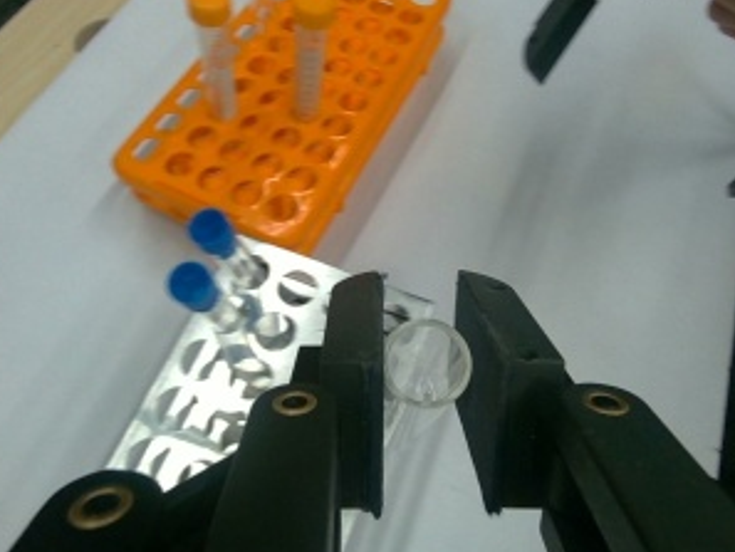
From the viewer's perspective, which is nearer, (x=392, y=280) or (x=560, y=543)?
(x=560, y=543)

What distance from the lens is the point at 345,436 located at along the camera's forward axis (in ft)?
0.257

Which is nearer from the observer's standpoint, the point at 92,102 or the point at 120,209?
the point at 120,209

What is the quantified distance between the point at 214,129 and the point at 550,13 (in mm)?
196

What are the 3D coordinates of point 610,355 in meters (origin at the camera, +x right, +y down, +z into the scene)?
(0.145, 0.047, 0.320)

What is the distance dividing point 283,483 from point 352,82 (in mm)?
320

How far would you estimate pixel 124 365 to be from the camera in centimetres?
30.6

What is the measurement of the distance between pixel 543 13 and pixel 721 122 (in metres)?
0.261

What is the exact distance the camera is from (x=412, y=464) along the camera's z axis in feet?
0.946

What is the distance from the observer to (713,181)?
0.379m

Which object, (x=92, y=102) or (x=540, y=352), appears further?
(x=92, y=102)

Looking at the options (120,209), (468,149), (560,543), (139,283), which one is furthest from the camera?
(468,149)

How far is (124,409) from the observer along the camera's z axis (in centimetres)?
29.6

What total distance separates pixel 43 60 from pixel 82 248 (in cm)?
20.5

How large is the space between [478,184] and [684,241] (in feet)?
0.464

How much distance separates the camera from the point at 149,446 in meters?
0.217

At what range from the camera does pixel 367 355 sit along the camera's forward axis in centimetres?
7.8

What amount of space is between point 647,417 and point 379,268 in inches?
10.81

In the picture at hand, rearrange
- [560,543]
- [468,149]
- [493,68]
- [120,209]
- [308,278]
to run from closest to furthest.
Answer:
1. [560,543]
2. [308,278]
3. [120,209]
4. [468,149]
5. [493,68]

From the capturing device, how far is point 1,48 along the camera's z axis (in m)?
0.442

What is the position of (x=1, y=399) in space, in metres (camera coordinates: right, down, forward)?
(-0.203, 0.069, 0.296)

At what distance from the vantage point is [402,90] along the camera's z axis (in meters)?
0.371

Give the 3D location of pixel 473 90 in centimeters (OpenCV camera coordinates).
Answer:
(8.1, -14.1, 40.8)
